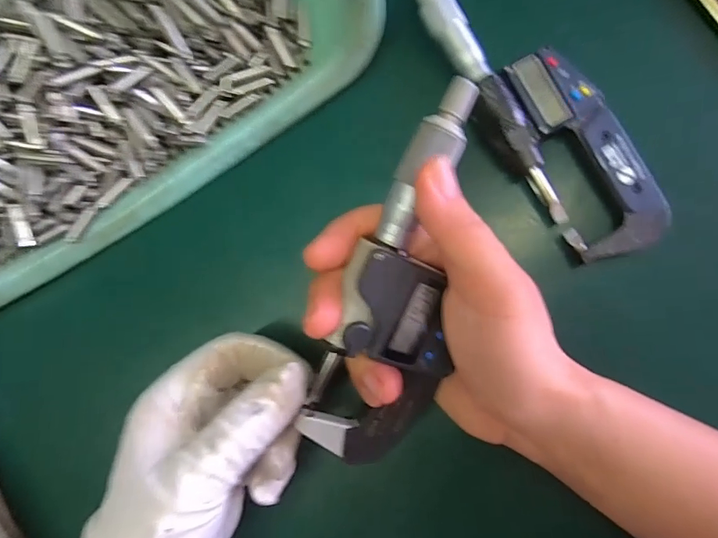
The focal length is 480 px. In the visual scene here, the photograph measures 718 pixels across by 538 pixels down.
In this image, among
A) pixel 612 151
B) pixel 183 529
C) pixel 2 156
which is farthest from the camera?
pixel 2 156

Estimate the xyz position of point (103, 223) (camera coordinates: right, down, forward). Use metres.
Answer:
(-0.131, -0.024, 0.261)

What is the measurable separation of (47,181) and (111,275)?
4.22 inches

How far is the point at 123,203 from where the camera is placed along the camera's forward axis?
26.2 cm

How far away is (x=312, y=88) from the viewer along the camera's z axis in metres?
0.250

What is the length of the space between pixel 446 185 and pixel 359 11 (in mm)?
109

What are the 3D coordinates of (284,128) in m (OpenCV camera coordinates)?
(-0.038, -0.075, 0.256)

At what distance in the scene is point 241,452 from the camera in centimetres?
17.8

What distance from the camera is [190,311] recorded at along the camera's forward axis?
1.251ft

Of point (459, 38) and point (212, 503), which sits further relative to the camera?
point (459, 38)

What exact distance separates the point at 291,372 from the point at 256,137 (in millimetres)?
131

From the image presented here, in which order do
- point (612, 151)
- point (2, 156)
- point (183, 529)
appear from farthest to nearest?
point (2, 156) > point (612, 151) > point (183, 529)

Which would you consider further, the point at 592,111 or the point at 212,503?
the point at 592,111

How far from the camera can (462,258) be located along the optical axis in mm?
168

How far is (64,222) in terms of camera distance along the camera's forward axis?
0.261 meters

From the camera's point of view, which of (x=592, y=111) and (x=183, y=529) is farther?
(x=592, y=111)

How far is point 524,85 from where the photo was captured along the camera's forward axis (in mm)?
225

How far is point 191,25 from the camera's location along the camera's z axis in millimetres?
240

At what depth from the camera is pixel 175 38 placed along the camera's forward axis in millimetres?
238

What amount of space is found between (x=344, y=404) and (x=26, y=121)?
20.2 cm

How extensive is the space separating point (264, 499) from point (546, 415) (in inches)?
4.95

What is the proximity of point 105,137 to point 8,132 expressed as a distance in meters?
0.042

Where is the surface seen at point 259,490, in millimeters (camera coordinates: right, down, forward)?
(-42, 96, 211)
